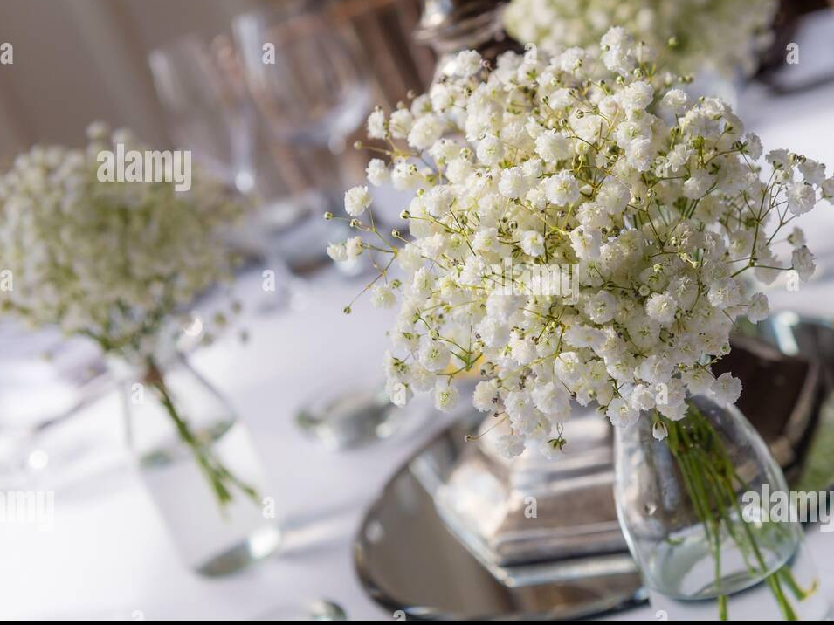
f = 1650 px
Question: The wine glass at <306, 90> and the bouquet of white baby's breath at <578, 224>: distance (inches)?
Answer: Around 26 inches

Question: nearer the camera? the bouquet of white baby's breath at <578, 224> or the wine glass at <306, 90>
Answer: The bouquet of white baby's breath

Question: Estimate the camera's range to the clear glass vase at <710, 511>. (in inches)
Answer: Around 22 inches

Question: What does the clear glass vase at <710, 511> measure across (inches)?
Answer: Around 2 inches

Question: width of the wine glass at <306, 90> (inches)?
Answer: Around 3 inches

